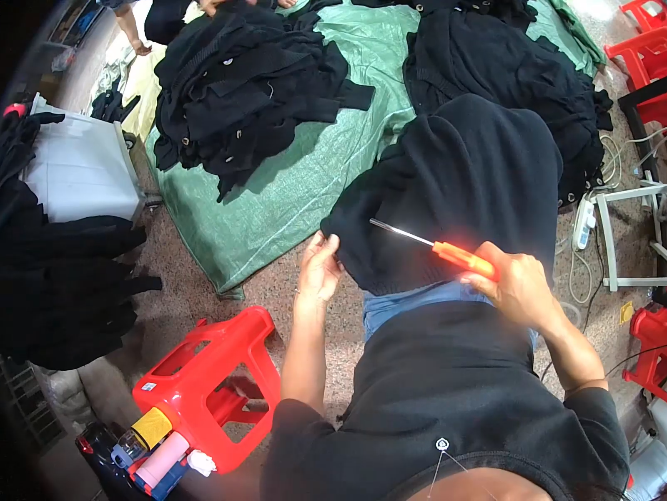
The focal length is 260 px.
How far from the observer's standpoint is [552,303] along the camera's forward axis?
0.694ft

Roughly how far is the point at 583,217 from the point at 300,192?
0.941 meters

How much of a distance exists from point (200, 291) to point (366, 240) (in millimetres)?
804

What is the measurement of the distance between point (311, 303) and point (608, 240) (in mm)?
949

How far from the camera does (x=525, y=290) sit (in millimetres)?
223

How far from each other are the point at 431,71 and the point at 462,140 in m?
0.447

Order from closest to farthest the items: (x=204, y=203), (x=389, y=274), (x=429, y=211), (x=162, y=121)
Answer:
1. (x=429, y=211)
2. (x=389, y=274)
3. (x=162, y=121)
4. (x=204, y=203)

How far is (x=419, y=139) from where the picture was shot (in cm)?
36.2

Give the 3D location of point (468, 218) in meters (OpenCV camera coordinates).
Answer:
(0.187, -0.046, 0.322)

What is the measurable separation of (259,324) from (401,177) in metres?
0.672

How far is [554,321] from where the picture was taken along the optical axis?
0.676 feet

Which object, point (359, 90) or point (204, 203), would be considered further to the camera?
point (204, 203)

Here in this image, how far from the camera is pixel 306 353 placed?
398mm

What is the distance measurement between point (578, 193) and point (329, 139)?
0.819 metres

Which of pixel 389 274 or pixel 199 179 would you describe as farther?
pixel 199 179

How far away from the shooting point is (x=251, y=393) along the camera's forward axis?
976 millimetres

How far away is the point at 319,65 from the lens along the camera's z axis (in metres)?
0.659

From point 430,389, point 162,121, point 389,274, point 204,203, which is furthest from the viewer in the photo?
point 204,203

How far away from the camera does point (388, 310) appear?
404 mm

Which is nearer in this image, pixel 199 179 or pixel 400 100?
pixel 400 100

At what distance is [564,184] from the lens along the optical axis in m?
0.498

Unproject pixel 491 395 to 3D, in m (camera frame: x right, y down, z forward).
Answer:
(0.150, 0.144, 0.186)

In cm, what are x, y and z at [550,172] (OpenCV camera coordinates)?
(33.4, -12.7, 28.0)
